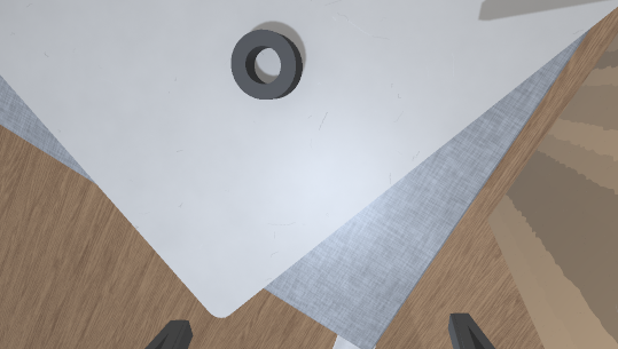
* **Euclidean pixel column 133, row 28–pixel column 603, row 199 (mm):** 775
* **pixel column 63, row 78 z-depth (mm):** 438
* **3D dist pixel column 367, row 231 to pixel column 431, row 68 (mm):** 159
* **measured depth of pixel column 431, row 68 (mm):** 332
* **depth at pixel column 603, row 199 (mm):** 681
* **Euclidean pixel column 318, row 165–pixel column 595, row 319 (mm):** 488
